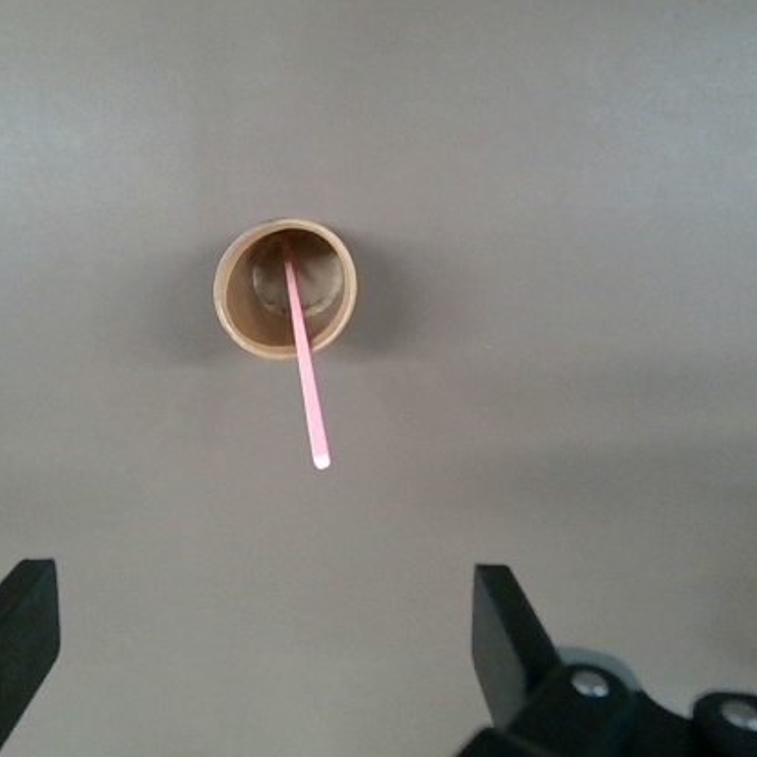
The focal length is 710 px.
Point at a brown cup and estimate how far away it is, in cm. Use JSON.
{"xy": [263, 290], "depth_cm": 51.3}
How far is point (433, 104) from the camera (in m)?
0.506
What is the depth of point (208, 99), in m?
0.510
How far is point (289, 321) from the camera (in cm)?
50.5
